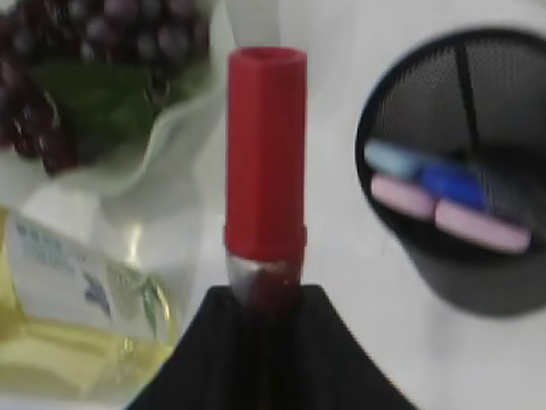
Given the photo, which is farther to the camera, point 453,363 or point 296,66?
point 453,363

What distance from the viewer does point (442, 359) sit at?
11.63 inches

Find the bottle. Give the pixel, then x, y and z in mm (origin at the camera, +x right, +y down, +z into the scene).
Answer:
(1,299), at (-97, 34, 235)

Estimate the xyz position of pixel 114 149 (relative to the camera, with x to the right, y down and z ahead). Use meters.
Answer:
(-0.094, -0.033, 0.380)

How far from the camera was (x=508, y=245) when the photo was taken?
193 millimetres

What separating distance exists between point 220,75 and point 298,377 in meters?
0.27

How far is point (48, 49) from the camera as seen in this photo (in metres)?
0.39

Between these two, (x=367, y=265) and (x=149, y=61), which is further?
(x=149, y=61)

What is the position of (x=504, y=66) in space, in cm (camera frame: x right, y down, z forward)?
(8.4, -5.0, 23.4)

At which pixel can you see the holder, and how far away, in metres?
[489,260], 0.204 metres

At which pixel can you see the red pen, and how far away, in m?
(265, 161), 0.097 m

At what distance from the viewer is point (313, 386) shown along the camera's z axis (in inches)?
3.44

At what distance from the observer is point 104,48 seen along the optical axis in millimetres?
359

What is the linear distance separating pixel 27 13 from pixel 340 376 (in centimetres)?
38.1

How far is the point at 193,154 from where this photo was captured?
378 millimetres

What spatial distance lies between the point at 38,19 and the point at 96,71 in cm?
8.1

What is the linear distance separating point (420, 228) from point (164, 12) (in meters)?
0.23

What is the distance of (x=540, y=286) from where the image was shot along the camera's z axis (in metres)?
0.24

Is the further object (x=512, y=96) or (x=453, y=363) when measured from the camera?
(x=453, y=363)

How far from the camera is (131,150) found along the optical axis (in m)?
0.38
